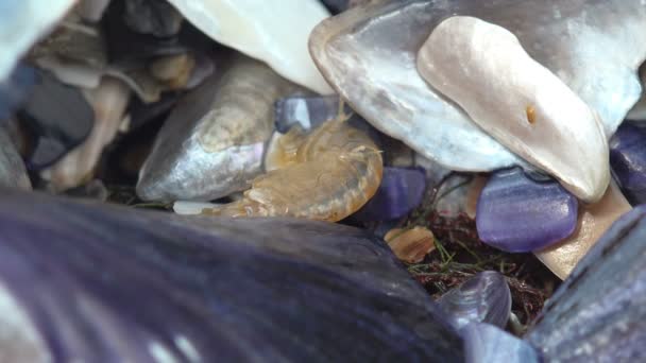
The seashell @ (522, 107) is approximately 6mm in width.
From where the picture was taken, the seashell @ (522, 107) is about 80mm away.
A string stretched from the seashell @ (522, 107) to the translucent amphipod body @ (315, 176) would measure 15mm.
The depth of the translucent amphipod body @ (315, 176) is 82mm.
